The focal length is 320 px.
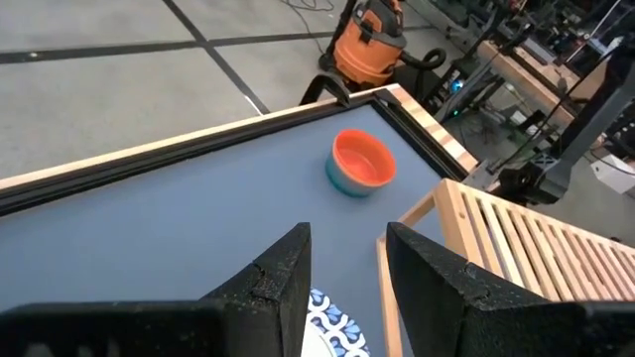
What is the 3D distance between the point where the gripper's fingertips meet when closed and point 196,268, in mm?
328

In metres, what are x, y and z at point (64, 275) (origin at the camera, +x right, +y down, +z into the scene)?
(-0.260, 0.095, 0.324)

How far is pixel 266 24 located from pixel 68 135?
6.205 ft

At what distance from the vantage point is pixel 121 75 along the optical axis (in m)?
1.676

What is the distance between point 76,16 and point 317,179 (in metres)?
2.096

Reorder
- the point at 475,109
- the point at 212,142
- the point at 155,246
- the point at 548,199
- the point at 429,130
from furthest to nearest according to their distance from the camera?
the point at 475,109 > the point at 429,130 > the point at 548,199 > the point at 212,142 > the point at 155,246

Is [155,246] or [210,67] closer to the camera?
[155,246]

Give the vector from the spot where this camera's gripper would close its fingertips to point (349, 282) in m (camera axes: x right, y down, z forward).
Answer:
(0.032, 0.124, 0.351)

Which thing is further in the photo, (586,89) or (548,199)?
(586,89)

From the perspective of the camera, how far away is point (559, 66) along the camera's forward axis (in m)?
2.101

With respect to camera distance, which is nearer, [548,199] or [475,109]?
[548,199]

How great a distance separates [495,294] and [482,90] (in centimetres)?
325.7

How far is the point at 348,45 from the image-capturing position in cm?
247.5

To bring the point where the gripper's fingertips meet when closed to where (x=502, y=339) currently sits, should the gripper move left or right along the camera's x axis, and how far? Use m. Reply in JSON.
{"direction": "right", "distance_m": 0.019}

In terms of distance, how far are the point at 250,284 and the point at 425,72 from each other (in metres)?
3.147

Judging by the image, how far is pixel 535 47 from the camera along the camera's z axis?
199.0cm

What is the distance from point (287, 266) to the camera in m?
0.073

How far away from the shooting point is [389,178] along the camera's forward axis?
22.45 inches

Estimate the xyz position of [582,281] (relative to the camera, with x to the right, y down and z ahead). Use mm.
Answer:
(335, 127, 406)

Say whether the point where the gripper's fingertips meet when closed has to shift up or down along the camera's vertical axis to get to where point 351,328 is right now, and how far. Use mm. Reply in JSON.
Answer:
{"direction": "down", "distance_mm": 138}

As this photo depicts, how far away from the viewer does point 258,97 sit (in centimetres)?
205.0

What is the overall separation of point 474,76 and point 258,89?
52.61 inches

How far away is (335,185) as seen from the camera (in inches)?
22.28

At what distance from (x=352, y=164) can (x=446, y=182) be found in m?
0.216

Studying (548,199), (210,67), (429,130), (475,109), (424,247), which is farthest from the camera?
(475,109)

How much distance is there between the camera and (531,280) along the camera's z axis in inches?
14.18

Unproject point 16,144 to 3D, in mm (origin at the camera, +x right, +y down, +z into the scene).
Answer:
(-1175, -146, 1229)
